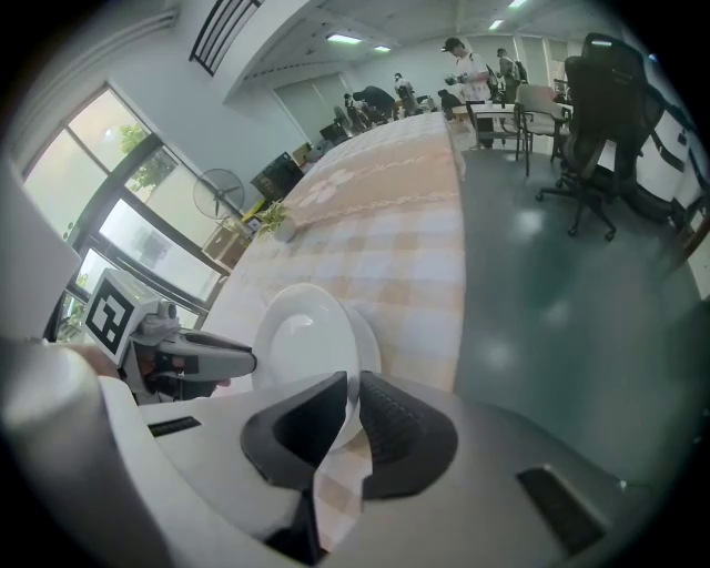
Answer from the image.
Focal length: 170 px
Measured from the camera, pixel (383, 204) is 26 cm away.
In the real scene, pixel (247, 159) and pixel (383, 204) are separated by 332 cm, point to point.
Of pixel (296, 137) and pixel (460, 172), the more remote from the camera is pixel (296, 137).
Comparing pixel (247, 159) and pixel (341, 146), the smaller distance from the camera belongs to pixel (341, 146).
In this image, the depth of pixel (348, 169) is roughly 43 cm.
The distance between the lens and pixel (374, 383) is 9 cm.
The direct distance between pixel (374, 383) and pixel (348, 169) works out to 53 cm.
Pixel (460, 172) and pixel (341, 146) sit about 71 cm from each other.
